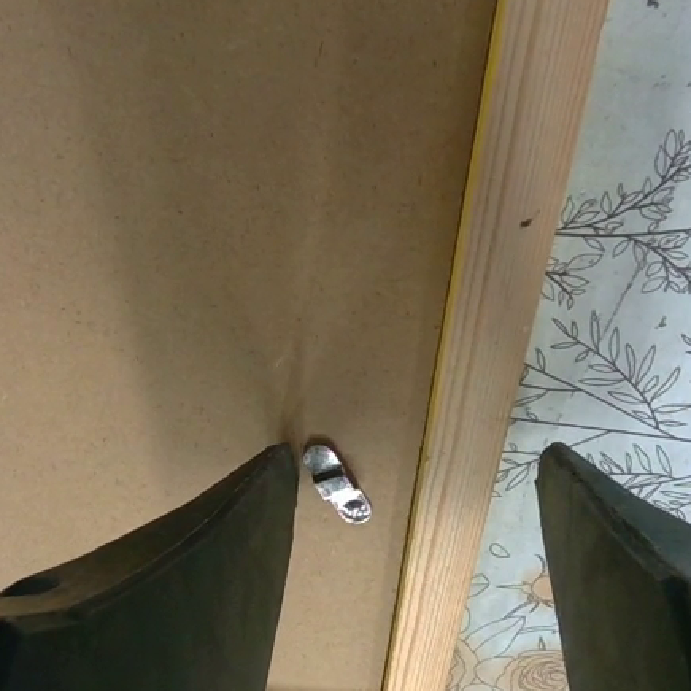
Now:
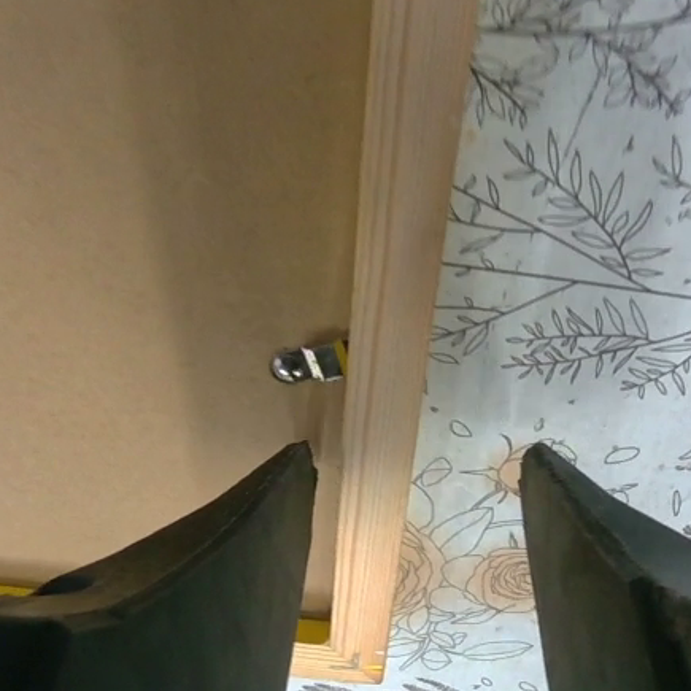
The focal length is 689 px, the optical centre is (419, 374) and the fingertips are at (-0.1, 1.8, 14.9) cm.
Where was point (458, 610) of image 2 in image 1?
out of view
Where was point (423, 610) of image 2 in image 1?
out of view
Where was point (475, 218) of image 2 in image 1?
[523, 380]
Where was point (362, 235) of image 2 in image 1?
[440, 400]
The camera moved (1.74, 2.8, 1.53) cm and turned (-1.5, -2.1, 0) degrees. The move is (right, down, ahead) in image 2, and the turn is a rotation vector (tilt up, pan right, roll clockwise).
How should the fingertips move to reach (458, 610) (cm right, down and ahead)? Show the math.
Match in image 1: out of view, so can't triangulate
Estimated depth ≈ 19.6 cm
Right of the camera = (x - centre x) · depth / focal length = (458 - 419) · 19.6 / 689 = 1.1 cm
Down from the camera = (y - centre y) · depth / focal length = (610 - 374) · 19.6 / 689 = 6.7 cm
From the fingertips = (right, down, depth) - fingertips = (1.1, 6.7, 19.6) - (-0.1, 1.8, 14.9) = (1.2, 4.9, 4.7) cm
Between the fingers? no
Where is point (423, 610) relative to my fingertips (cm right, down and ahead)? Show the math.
Match in image 1: out of view, so can't triangulate
Estimated depth ≈ 19.6 cm
Right of the camera = (x - centre x) · depth / focal length = (423 - 419) · 19.6 / 689 = 0.1 cm
Down from the camera = (y - centre y) · depth / focal length = (610 - 374) · 19.6 / 689 = 6.7 cm
From the fingertips = (right, down, depth) - fingertips = (0.1, 6.7, 19.6) - (-0.1, 1.8, 14.9) = (0.2, 4.9, 4.7) cm
Between the fingers? no
